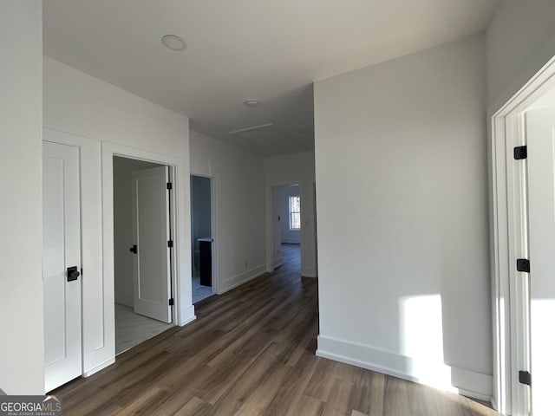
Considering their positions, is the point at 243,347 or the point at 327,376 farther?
the point at 243,347

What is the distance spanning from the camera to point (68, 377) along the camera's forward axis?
6.62 ft

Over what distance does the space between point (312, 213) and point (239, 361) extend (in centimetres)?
337

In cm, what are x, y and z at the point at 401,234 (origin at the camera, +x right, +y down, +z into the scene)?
(104, 22, 201)

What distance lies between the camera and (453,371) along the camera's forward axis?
1.83 metres

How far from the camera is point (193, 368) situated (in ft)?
7.15

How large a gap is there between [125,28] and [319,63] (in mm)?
1474

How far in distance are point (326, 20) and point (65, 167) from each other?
7.76ft

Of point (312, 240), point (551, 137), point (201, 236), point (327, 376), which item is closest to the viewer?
point (551, 137)

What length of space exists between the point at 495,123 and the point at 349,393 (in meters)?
2.22

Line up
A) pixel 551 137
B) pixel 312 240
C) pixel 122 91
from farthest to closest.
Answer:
pixel 312 240, pixel 122 91, pixel 551 137

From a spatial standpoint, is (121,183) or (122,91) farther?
(121,183)

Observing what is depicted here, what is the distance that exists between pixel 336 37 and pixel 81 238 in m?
2.70

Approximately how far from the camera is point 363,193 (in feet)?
7.04

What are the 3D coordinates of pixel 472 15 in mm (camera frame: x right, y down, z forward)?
(1292, -1280, 1586)

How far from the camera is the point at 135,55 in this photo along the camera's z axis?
1.93 m

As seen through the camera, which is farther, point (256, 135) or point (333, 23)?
point (256, 135)

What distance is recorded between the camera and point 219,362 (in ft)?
7.41

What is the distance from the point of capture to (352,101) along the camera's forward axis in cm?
220

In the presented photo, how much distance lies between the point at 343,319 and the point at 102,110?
3035 mm

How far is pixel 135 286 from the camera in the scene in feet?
11.1

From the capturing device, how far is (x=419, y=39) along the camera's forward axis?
180cm

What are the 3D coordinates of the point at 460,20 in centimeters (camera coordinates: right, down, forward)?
(125, -128, 162)
